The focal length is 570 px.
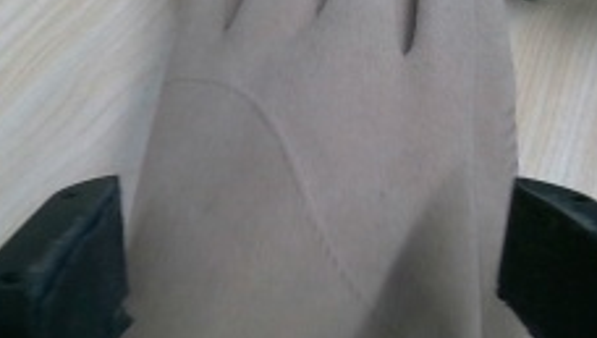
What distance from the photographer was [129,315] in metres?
0.106

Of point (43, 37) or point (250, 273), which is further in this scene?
point (43, 37)

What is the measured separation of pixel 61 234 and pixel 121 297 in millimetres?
24

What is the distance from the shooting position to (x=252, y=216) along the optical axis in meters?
0.122

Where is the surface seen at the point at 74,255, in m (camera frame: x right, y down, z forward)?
(-0.030, 0.011, 0.073)

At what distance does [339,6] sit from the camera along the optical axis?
16.6cm

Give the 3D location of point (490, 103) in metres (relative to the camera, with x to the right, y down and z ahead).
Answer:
(0.055, -0.019, 0.167)

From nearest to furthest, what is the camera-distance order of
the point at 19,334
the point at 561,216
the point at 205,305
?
the point at 19,334 < the point at 561,216 < the point at 205,305

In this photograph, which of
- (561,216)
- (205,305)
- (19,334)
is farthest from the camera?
(205,305)

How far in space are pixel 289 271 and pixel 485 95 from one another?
87 mm

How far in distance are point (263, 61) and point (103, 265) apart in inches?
3.37

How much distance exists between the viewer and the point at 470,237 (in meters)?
0.132

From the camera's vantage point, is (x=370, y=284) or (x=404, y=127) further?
(x=404, y=127)

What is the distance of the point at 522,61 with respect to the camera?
190 millimetres

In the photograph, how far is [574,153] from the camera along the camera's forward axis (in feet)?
0.580

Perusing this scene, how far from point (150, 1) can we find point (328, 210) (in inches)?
3.66

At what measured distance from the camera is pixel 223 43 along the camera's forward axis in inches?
6.28

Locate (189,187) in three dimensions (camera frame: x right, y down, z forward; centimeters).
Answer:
(-2.5, 0.4, 12.7)

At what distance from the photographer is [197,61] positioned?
0.154 metres

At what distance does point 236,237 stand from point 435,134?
0.060 m

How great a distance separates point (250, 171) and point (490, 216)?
60 mm

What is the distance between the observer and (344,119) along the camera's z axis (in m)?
0.142

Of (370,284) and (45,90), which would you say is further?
(45,90)
